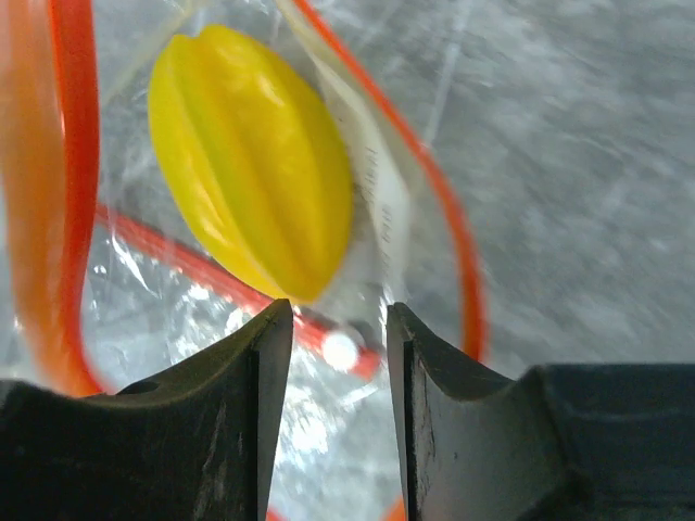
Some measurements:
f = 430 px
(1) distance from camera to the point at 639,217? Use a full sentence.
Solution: The distance from the camera to the point at 639,217 is 13.5 centimeters.
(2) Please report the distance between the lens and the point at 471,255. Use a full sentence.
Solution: The camera's distance to the point at 471,255 comes out to 15.6 centimeters.
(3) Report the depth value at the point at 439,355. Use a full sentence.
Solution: Seen from the camera, the point at 439,355 lies at a depth of 9.3 centimeters.
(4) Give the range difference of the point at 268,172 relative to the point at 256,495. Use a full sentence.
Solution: From the camera, the point at 268,172 is more distant than the point at 256,495 by 3.2 centimeters.
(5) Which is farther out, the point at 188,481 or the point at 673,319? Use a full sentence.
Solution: Of the point at 188,481 and the point at 673,319, the camera is farther from the point at 673,319.
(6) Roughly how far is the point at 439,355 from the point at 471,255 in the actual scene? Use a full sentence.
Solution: The segment joining the point at 439,355 and the point at 471,255 has a length of 7.1 centimeters.
